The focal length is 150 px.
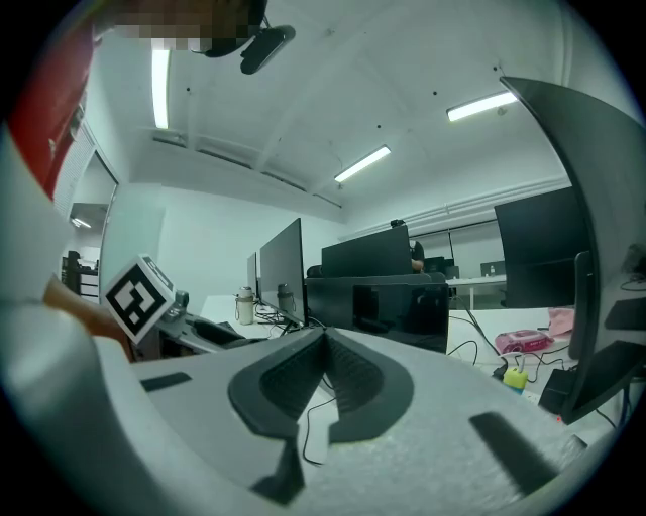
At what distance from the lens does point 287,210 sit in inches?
140.16

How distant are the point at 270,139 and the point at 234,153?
3.648 feet

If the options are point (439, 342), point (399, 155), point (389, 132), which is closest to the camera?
point (439, 342)

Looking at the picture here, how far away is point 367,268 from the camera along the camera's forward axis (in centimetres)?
76.7

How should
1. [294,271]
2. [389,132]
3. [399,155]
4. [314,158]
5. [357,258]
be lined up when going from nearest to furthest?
[294,271]
[357,258]
[389,132]
[399,155]
[314,158]

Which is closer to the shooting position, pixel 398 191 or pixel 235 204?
pixel 235 204

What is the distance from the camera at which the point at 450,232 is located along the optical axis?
2.603m

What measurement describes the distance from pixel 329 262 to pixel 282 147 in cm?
295.8

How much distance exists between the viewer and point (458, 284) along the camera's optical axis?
1912 mm

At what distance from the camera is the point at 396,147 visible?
2.496 meters

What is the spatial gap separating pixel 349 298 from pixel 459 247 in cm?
319.3

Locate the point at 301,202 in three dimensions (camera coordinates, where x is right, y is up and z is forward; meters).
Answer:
(-0.634, 1.391, 3.890)

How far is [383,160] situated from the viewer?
291.2 centimetres

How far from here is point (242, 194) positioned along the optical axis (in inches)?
114.60

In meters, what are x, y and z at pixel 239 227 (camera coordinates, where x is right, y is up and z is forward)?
(-1.698, 0.539, 2.769)

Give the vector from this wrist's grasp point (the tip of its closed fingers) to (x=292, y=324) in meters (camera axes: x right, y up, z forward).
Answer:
(-0.165, -0.312, 0.637)

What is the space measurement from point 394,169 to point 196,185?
429.0cm

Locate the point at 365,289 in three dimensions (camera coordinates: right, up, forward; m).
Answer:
(0.139, -0.121, 0.501)

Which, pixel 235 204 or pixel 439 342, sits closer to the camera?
pixel 439 342

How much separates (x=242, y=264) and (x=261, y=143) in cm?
245.5

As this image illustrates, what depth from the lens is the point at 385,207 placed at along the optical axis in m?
3.529

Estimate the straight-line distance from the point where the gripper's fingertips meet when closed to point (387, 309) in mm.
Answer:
389

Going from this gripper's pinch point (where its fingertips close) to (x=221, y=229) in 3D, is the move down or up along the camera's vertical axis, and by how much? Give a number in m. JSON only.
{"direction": "up", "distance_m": 0.527}

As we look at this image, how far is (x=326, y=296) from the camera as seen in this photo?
0.708 m

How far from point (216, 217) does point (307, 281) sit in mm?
2711

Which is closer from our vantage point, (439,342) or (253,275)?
(439,342)

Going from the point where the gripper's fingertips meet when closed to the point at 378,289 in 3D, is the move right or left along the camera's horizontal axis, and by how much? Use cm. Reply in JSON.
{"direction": "right", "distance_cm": 17.6}
